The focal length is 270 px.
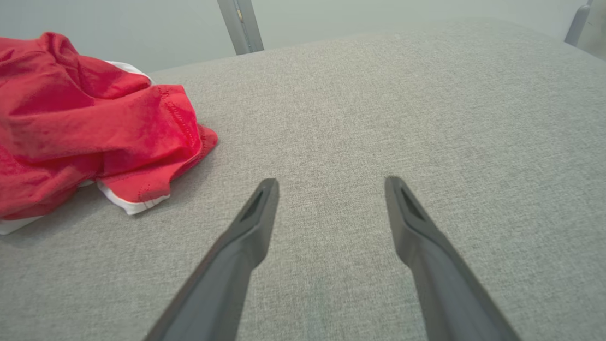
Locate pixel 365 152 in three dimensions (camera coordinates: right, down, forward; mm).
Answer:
(48, -14, 204)

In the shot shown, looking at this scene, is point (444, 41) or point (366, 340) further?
point (444, 41)

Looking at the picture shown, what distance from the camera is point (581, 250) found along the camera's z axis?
0.443 feet

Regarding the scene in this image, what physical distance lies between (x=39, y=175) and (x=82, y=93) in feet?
0.204

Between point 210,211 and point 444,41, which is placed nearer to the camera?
point 210,211

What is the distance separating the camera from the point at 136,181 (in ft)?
0.636

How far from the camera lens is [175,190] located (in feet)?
0.680

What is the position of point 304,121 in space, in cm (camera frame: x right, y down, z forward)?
(0.2, -4.3, 23.9)

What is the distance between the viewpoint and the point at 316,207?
0.586 feet

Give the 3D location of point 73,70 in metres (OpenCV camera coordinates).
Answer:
(-0.163, -0.071, 0.195)

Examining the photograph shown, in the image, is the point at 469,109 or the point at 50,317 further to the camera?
the point at 469,109

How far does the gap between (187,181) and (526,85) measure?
0.314m

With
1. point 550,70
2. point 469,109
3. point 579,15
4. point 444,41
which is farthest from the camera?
point 579,15

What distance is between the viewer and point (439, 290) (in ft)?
0.212

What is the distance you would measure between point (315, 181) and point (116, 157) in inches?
5.54

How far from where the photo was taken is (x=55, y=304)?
16.6cm

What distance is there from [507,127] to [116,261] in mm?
296

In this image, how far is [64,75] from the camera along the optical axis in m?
0.184

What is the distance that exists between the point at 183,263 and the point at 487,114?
9.98 inches

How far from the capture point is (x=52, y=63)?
0.184 metres

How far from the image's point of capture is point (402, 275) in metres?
0.144

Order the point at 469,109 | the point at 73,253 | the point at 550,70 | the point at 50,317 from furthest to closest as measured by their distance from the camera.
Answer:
the point at 550,70
the point at 469,109
the point at 73,253
the point at 50,317

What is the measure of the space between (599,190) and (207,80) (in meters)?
0.380
